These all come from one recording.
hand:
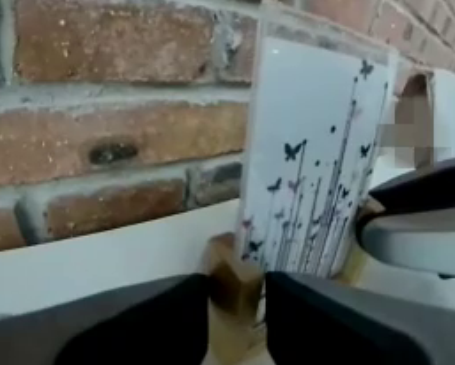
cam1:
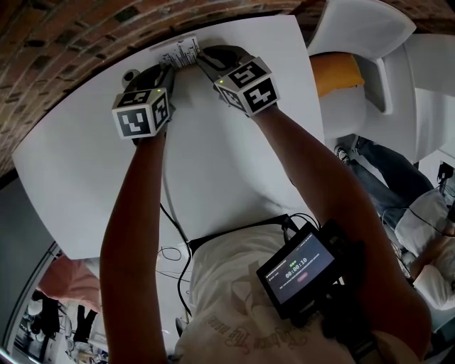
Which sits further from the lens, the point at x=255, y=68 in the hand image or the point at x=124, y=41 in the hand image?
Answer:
point at x=124, y=41 in the hand image
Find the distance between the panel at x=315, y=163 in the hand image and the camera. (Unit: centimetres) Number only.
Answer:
10.6
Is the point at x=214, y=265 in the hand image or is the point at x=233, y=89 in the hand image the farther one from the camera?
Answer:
point at x=233, y=89 in the hand image
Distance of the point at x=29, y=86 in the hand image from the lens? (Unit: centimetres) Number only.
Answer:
10.9
